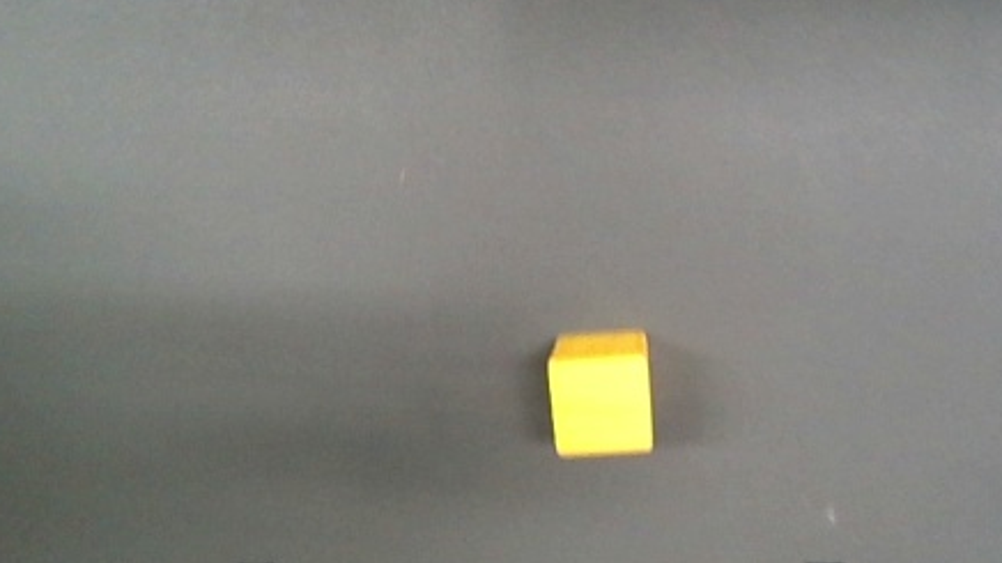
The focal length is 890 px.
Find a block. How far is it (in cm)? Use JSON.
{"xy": [594, 368], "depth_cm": 45.3}
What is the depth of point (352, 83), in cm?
48.5
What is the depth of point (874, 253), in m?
0.485
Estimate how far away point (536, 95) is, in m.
0.480
